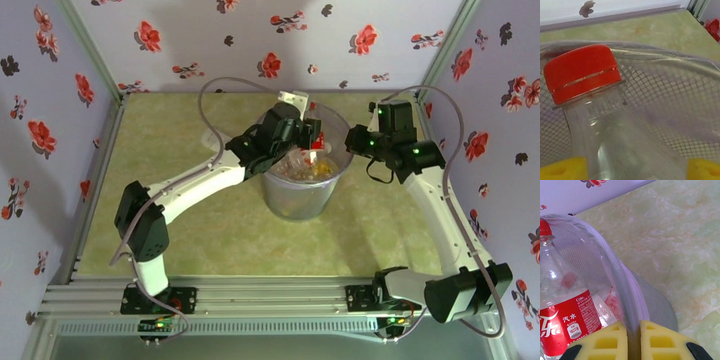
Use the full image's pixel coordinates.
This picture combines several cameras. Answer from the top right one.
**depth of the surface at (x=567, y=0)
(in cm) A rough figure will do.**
The surface at (x=567, y=0) has a depth from the camera of 51 centimetres.

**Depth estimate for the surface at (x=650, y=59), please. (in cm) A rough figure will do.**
From where the picture was taken, the surface at (x=650, y=59) is about 14 centimetres away.

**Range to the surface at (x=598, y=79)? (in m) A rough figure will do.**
Measured from the camera, the surface at (x=598, y=79) is 0.12 metres away.

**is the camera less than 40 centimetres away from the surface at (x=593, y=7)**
No

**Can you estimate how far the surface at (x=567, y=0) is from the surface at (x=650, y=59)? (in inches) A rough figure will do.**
The distance from the surface at (x=650, y=59) to the surface at (x=567, y=0) is 17 inches.

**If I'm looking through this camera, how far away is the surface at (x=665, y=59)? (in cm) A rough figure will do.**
The camera is separated from the surface at (x=665, y=59) by 14 centimetres.

